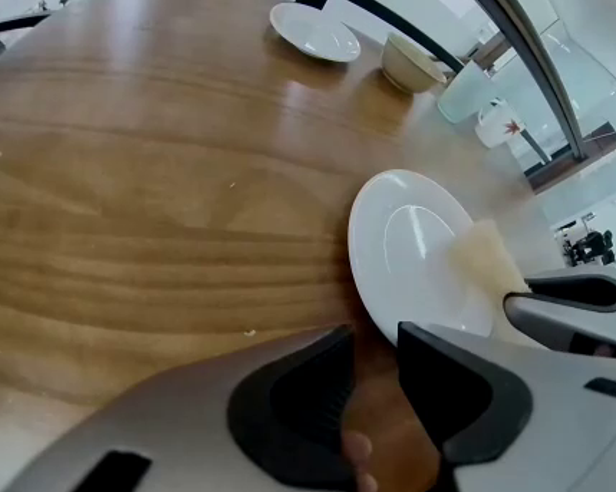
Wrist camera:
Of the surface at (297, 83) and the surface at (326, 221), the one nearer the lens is the surface at (326, 221).
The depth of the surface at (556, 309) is 80 mm.
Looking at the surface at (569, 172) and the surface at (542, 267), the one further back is the surface at (569, 172).
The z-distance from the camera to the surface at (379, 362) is 112 mm.
